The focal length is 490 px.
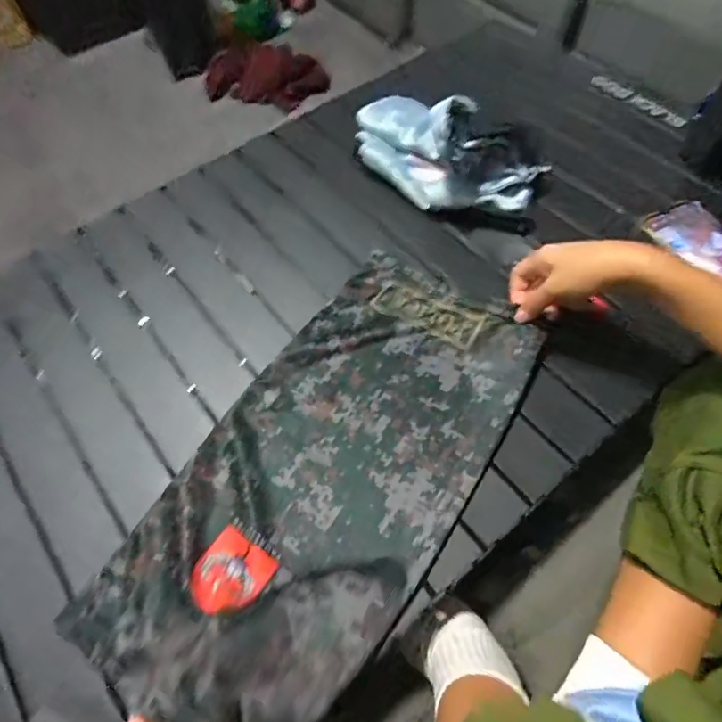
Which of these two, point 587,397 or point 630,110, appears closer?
point 587,397

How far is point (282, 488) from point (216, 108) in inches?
58.18

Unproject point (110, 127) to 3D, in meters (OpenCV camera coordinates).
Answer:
(-0.863, -0.805, 1.702)

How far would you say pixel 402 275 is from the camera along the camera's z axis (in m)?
0.555

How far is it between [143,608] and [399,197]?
52.1 cm

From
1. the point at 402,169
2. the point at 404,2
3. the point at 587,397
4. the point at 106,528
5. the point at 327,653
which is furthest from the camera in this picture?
the point at 404,2

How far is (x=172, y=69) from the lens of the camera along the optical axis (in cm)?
150.9

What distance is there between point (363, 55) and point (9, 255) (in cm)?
129.2

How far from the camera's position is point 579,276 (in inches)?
17.17

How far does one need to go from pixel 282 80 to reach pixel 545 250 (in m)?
1.306

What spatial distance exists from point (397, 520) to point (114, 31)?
196.1 centimetres

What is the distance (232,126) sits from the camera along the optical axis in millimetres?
1603

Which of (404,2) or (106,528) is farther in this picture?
(404,2)

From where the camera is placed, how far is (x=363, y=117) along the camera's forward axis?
667 mm

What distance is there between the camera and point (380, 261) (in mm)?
565

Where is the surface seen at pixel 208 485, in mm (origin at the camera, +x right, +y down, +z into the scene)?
(-140, 114, 452)

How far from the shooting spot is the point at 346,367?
505 millimetres

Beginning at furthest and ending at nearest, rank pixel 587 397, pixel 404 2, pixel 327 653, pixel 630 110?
pixel 404 2
pixel 630 110
pixel 587 397
pixel 327 653

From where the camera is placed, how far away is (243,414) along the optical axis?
19.07 inches

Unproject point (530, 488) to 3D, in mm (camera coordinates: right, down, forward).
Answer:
(178, 133, 519)

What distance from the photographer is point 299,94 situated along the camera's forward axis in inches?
59.54

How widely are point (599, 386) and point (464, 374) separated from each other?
5.23 inches

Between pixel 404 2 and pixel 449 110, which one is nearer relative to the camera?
pixel 449 110
